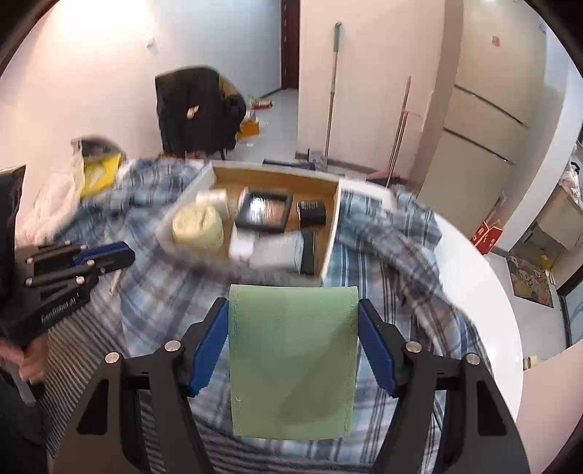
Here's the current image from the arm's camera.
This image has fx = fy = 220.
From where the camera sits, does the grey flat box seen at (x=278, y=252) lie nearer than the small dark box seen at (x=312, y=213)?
yes
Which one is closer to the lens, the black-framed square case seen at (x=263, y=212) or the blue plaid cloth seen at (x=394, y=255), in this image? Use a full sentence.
The black-framed square case seen at (x=263, y=212) and the blue plaid cloth seen at (x=394, y=255) differ in depth, and the closer of them is the blue plaid cloth.
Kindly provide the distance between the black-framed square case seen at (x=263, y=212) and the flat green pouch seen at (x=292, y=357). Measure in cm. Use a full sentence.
The flat green pouch seen at (x=292, y=357) lies at a distance from the black-framed square case seen at (x=263, y=212) of about 24.0 cm.
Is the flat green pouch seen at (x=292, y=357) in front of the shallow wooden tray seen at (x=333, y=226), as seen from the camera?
yes
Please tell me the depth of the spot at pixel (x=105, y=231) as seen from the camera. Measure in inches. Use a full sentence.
In camera coordinates, the spot at pixel (x=105, y=231) has a depth of 12.6 in.
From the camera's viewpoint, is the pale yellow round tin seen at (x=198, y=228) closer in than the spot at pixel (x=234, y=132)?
yes
